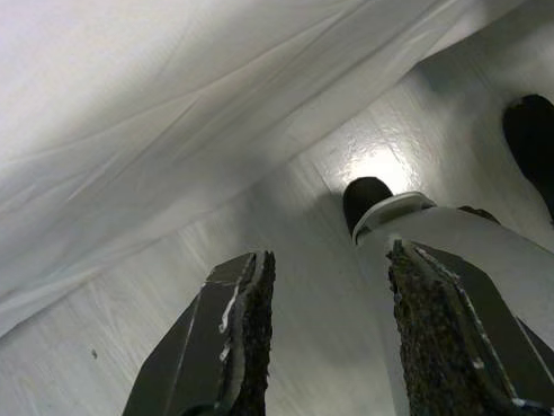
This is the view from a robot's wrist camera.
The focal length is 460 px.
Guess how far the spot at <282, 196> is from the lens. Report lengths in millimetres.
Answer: 613
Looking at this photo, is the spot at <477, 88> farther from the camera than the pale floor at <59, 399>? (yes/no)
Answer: no
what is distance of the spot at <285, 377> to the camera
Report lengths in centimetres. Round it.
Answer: 64
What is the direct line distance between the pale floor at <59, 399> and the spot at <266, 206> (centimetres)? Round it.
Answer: 43
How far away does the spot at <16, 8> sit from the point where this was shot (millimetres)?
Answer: 169
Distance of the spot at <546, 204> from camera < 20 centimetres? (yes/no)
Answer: no
